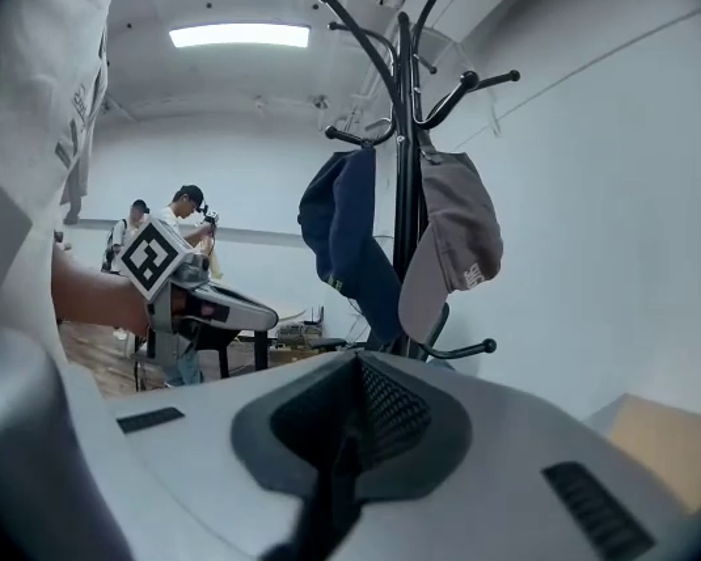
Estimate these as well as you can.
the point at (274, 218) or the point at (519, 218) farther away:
The point at (274, 218)
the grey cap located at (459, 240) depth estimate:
8 inches
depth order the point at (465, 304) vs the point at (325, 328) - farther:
The point at (325, 328)
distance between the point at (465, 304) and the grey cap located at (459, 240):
48 inches
